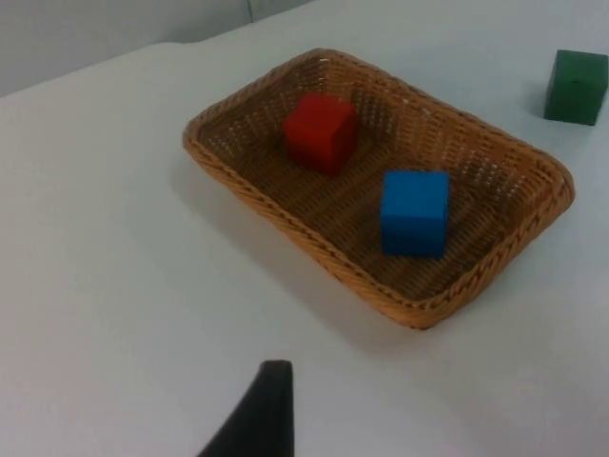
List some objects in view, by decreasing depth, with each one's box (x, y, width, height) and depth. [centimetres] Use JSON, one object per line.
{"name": "green cube", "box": [544, 50, 65, 76], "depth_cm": 55.5}
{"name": "red cube", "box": [284, 92, 74, 83], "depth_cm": 51.5}
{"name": "brown wicker basket", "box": [184, 50, 391, 279], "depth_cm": 50.0}
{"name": "blue cube", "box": [381, 171, 68, 87], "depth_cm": 45.0}

